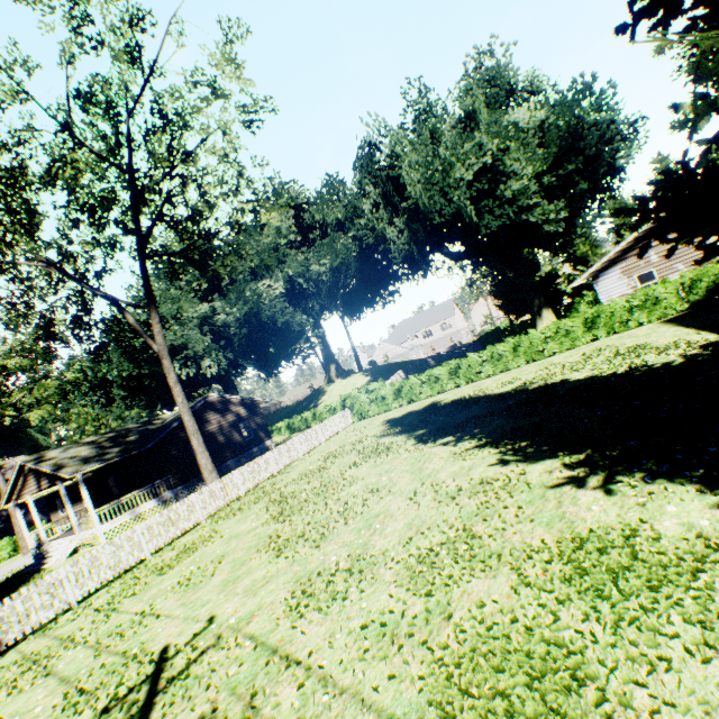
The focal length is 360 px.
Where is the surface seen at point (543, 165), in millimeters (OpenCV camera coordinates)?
(13101, -13822, 25641)

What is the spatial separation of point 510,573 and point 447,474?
476cm

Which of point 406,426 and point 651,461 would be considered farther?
point 406,426

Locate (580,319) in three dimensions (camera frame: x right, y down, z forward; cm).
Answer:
(1323, -239, 2155)

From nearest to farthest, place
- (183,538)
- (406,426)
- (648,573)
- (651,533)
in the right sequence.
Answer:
(648,573), (651,533), (183,538), (406,426)

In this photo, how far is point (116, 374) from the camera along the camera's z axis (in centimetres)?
3809

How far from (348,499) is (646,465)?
7712 millimetres

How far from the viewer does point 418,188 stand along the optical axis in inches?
928

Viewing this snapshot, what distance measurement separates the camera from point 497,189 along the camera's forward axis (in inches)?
1005

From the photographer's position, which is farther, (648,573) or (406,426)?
(406,426)

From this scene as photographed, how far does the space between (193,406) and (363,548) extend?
79.4 feet

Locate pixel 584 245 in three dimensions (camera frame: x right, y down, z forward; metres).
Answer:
(28.06, -14.20, 44.78)

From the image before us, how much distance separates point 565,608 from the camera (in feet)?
13.7

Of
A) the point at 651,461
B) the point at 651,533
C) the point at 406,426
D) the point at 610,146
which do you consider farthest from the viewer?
the point at 610,146

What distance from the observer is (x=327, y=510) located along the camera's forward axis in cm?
1105

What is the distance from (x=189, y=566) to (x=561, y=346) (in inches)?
846

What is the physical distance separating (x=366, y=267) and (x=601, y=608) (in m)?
44.0

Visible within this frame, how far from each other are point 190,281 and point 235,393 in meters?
13.9

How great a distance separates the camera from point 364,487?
11.9m

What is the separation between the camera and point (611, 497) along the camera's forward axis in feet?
19.6

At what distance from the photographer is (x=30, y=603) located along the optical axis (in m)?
10.9

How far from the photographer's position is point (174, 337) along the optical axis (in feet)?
114

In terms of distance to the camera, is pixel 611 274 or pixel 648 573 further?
pixel 611 274
